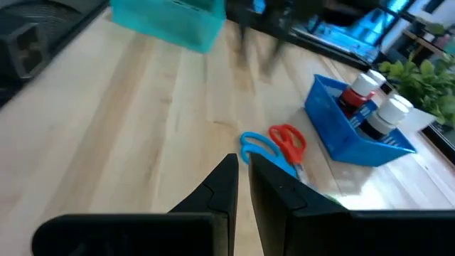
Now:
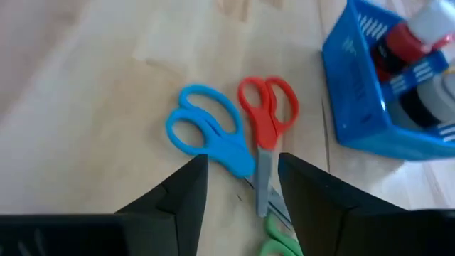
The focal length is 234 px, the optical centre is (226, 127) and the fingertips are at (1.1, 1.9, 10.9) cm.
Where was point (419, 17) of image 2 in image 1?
[356, 83]
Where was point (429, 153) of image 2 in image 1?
[385, 154]
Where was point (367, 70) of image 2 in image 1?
[338, 112]
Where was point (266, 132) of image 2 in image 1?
[293, 154]
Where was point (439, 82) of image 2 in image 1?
[376, 114]
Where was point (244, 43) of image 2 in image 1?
[260, 106]
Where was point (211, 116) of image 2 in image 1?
[262, 148]
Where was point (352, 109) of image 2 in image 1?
[335, 136]
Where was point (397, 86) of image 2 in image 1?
[355, 122]
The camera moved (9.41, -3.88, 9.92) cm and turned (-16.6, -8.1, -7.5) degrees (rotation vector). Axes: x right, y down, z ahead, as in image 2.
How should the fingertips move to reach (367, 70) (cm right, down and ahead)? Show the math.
Same point in image 1: (338, 112)
Lens distortion: small
Without the rotation = (338, 112) rotated by (16.6, 8.1, 7.5) degrees = (396, 56)
Parallax in x = 396 - 367 = 29 px
Pixels from centre = 396 - 226 = 170 px
Depth = (focal length · move right - pixels from centre · move ahead) / parallax = (234 · 9.41 - 170 · 9.92) / 29 = (2201.94 - 1686.4) / 29 = 515.54 / 29 = 17.8 cm
Right of the camera = (x - centre x) · depth / focal length = (367 - 226) · 17.8 / 234 = 10.7 cm
Down from the camera = (y - centre y) · depth / focal length = (70 - 127) · 17.8 / 234 = -4.3 cm
From the fingertips = (right, down, depth) - fingertips = (10.7, -4.3, 17.8) - (1.1, 1.9, 10.9) = (9.6, -6.2, 6.9) cm
Is that point where the fingertips would close? no
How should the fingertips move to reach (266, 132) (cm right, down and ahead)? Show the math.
Same point in image 1: (293, 154)
Lens distortion: small
Without the rotation = (293, 154) rotated by (16.6, 8.1, 7.5) degrees = (331, 97)
Parallax in x = 331 - 266 = 65 px
Pixels from centre = 331 - 226 = 105 px
Depth = (focal length · move right - pixels from centre · move ahead) / parallax = (234 · 9.41 - 105 · 9.92) / 65 = (2201.94 - 1041.6) / 65 = 1160.34 / 65 = 17.9 cm
Right of the camera = (x - centre x) · depth / focal length = (266 - 226) · 17.9 / 234 = 3.1 cm
Down from the camera = (y - centre y) · depth / focal length = (132 - 127) · 17.9 / 234 = 0.4 cm
From the fingertips = (right, down, depth) - fingertips = (3.1, 0.4, 17.9) - (1.1, 1.9, 10.9) = (2.0, -1.5, 7.0) cm
Is that point where the fingertips would close? no
